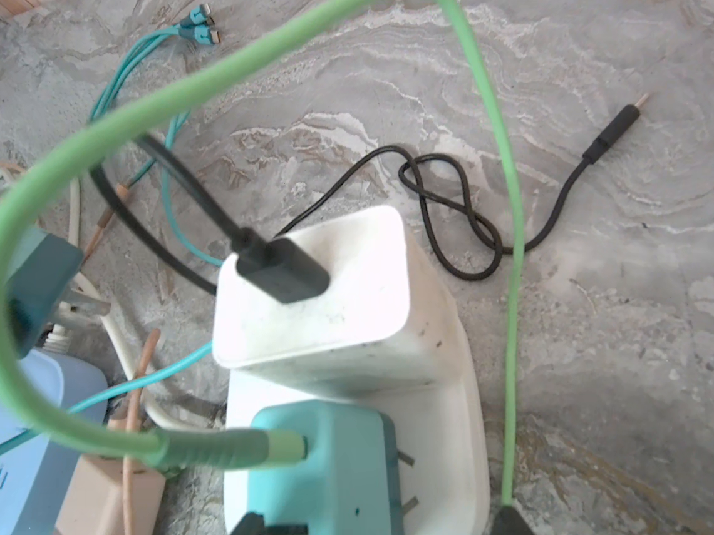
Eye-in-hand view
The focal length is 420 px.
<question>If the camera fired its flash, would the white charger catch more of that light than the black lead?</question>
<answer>yes</answer>
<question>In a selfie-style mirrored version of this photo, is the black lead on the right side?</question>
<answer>no</answer>
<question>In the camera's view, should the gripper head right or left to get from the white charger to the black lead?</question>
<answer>right</answer>
